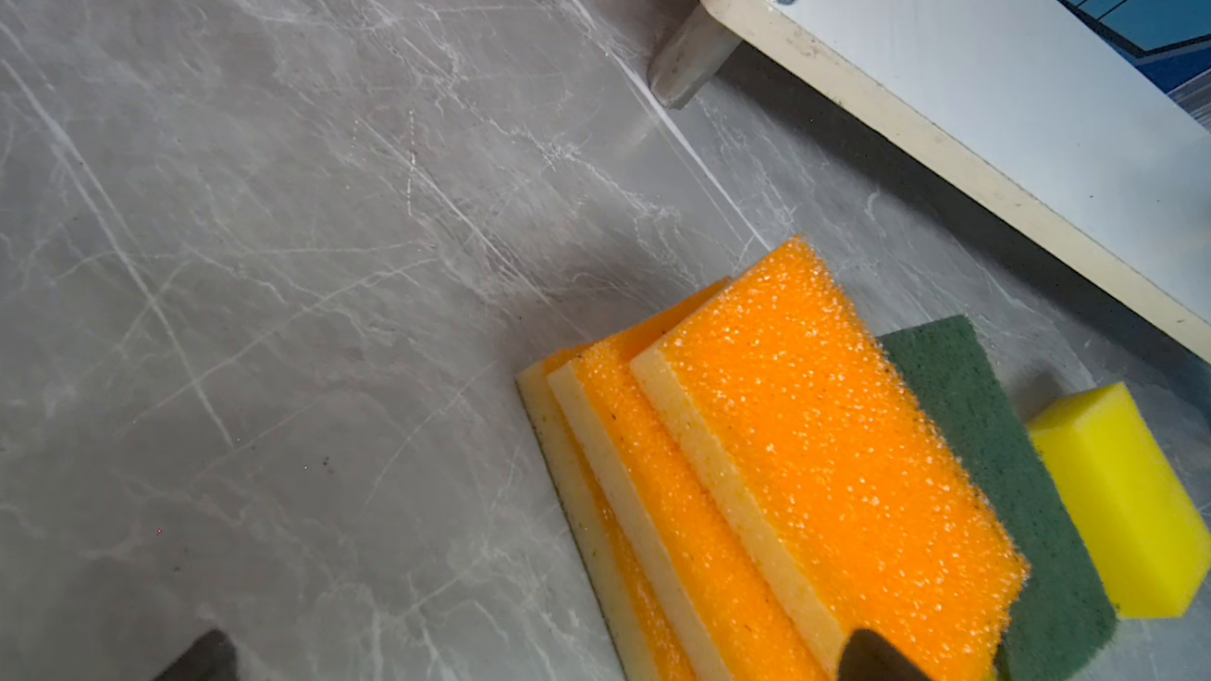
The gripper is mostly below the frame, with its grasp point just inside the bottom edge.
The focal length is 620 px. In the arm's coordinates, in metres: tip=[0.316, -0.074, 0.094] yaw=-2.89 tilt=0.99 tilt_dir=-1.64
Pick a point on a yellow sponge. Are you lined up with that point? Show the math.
Yellow sponge: at (1140, 523)
Going straight down, the gripper lands at: (396, 661)
Error right in the image ~ 0.328 m
Error up in the image ~ 0.046 m
Image right, in the arm's axes = (cos(yaw), sin(yaw)) = (cos(-2.89), sin(-2.89)) = (-0.969, -0.249)
Image up, in the arm's axes = (-sin(yaw), cos(yaw)) = (0.249, -0.969)
Move = error right * image right + error up * image up = 0.328 * (-0.969, -0.249) + 0.046 * (0.249, -0.969) = (-0.306, -0.126) m
Goal = tip + move = (0.316, -0.074) + (-0.306, -0.126) = (0.010, -0.200) m
Distance to move = sqrt((-0.306)**2 + (-0.126)**2) = 0.331 m
Lined up (within 0.02 m)? 0.331 >= 0.02, so no
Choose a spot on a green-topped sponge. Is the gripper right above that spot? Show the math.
Green-topped sponge: at (1059, 627)
Going straight down, the gripper lands at: (396, 661)
Error right in the image ~ 0.202 m
Error up in the image ~ 0.006 m
Image right, in the arm's axes = (cos(yaw), sin(yaw)) = (cos(-2.89), sin(-2.89)) = (-0.969, -0.249)
Image up, in the arm's axes = (-sin(yaw), cos(yaw)) = (0.249, -0.969)
Move = error right * image right + error up * image up = 0.202 * (-0.969, -0.249) + 0.006 * (0.249, -0.969) = (-0.194, -0.056) m
Goal = tip + move = (0.316, -0.074) + (-0.194, -0.056) = (0.122, -0.130) m
Distance to move = sqrt((-0.194)**2 + (-0.056)**2) = 0.202 m
Lined up (within 0.02 m)? 0.202 >= 0.02, so no
